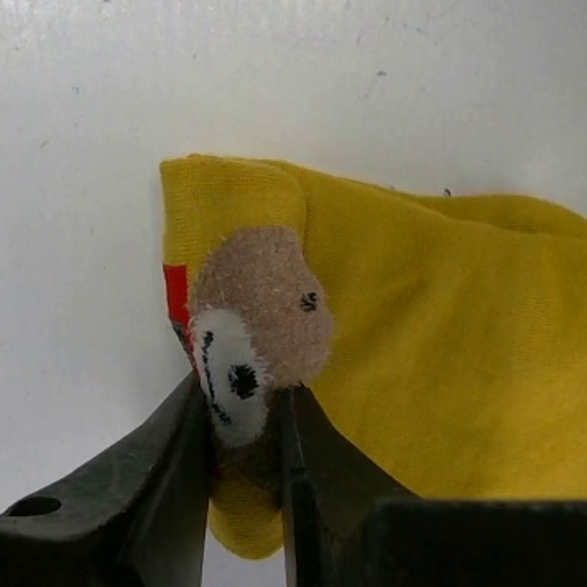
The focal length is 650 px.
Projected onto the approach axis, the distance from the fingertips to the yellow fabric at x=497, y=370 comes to 1cm.
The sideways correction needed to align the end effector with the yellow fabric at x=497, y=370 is 6cm right.
